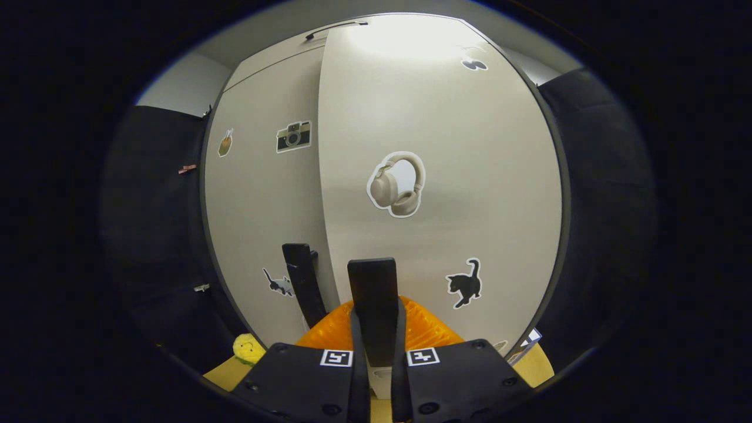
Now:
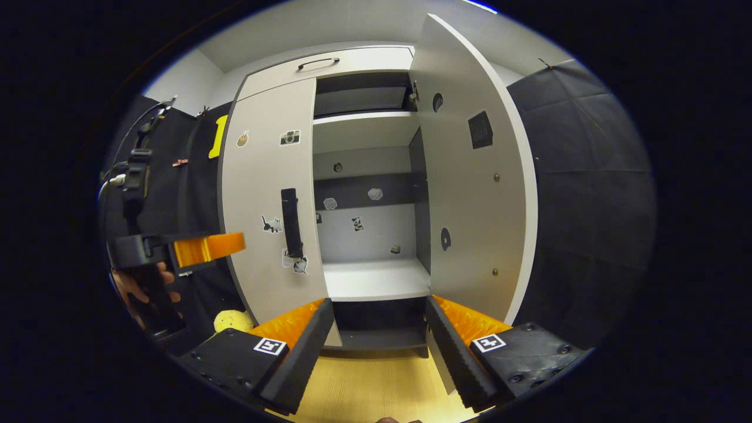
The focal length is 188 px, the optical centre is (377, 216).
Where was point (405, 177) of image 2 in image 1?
hidden
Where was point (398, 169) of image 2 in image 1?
hidden
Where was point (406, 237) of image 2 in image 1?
hidden
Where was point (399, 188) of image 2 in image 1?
hidden
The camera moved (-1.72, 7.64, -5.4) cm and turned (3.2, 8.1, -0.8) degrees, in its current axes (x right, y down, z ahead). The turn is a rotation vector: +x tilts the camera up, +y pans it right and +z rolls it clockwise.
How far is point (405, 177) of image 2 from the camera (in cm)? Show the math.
Same point in image 1: hidden, so can't triangulate
Depth by eye ~ 61.3 cm
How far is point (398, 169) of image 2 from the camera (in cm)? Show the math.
Same point in image 1: hidden, so can't triangulate
Depth by eye ~ 61.2 cm
